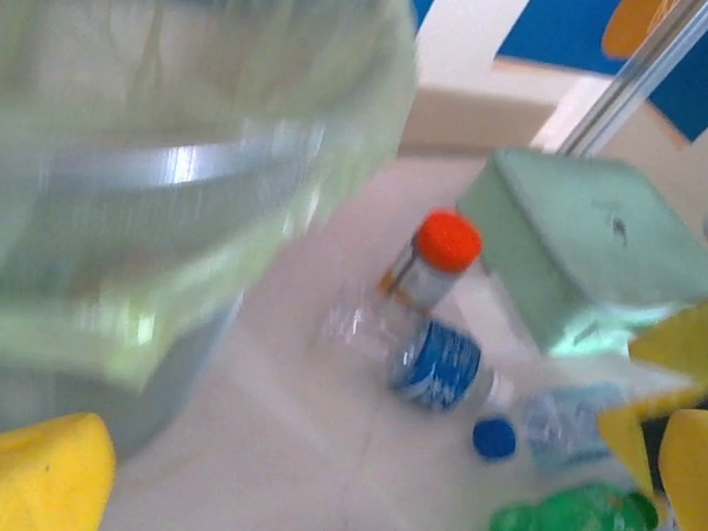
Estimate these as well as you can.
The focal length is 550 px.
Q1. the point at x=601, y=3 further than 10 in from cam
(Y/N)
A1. Y

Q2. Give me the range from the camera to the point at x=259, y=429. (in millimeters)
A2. It's roughly 389 mm from the lens.

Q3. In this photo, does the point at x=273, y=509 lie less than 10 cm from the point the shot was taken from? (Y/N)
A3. N

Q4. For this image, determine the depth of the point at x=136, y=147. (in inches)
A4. 4.6 in or so.

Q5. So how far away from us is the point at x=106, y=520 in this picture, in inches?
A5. Approximately 12.7 in.

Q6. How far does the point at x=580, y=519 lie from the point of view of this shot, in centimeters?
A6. Around 37.0 cm.

